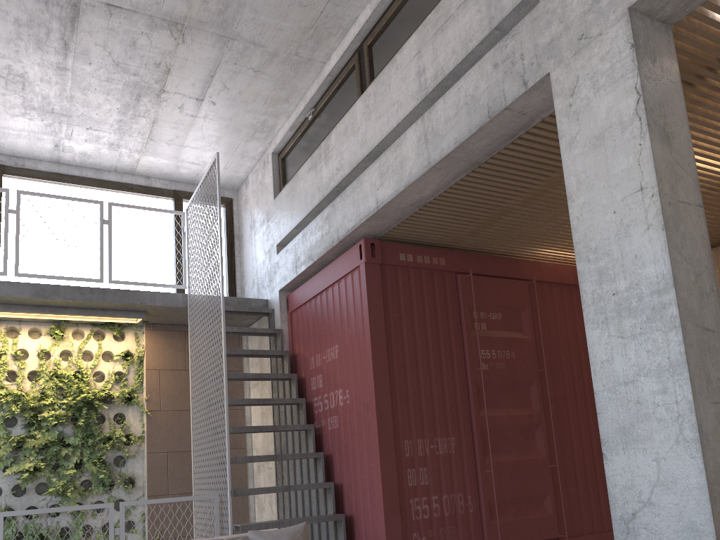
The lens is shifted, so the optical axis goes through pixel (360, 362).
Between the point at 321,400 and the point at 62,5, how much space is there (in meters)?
4.16

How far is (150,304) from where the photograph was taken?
6832 mm

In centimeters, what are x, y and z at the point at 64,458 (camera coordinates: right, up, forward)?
(-337, -108, 703)

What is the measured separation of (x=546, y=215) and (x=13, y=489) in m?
6.36

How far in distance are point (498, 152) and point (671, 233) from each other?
1843 mm

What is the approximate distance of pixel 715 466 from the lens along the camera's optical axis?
2676 millimetres

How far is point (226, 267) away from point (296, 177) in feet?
6.97

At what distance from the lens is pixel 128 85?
6244 millimetres

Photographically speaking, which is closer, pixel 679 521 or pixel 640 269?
pixel 679 521

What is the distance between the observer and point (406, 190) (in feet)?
15.9

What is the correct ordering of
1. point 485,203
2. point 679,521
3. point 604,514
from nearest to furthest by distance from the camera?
point 679,521
point 485,203
point 604,514

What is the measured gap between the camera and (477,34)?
4042mm

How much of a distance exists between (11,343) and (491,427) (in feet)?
17.7

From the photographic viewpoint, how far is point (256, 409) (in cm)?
781

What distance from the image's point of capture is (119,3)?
5.19 metres

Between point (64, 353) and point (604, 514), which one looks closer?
point (604, 514)

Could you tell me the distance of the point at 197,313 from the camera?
21.5ft

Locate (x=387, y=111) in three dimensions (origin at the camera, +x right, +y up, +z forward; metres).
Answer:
(0.22, 2.07, 5.06)

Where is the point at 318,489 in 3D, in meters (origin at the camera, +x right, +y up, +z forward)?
(-0.42, -1.26, 6.15)

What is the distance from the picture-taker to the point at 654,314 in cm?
286

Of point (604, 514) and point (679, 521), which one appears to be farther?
point (604, 514)

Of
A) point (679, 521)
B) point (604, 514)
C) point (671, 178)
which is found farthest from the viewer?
point (604, 514)

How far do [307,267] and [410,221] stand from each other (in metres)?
1.44
